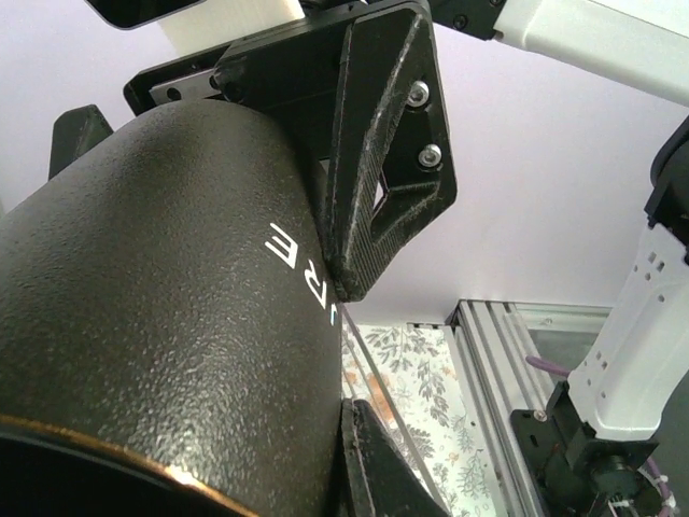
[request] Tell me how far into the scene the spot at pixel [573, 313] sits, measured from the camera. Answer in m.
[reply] 0.792
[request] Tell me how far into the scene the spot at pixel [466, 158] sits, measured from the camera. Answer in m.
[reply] 0.644
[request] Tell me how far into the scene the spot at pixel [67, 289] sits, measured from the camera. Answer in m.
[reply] 0.057
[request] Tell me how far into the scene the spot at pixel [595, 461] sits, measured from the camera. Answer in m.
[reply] 0.453
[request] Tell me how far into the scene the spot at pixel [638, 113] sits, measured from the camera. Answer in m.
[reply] 0.625
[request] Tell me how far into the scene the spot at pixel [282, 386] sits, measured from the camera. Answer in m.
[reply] 0.067
